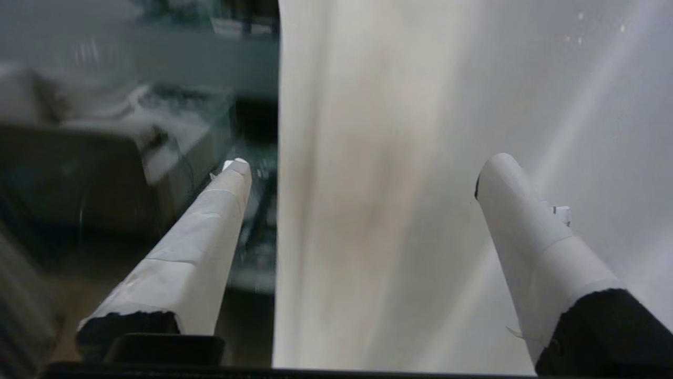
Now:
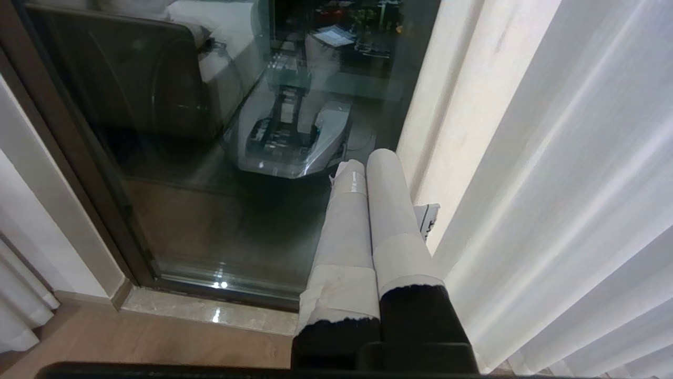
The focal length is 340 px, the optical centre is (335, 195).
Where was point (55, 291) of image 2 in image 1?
out of view
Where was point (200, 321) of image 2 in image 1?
out of view
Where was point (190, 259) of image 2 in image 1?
out of view
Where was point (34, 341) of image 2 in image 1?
out of view
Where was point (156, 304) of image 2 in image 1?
out of view
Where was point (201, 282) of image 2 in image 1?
out of view
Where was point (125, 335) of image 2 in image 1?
out of view
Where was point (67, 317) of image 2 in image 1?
out of view
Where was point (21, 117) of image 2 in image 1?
out of view
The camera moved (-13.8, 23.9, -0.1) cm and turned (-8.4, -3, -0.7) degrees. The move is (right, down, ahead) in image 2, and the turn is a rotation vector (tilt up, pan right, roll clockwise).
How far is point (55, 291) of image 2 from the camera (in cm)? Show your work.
Same point in image 1: out of view, so can't triangulate
Depth: about 119.4 cm
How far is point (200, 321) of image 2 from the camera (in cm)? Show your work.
Same point in image 1: out of view, so can't triangulate
Depth: about 121.1 cm
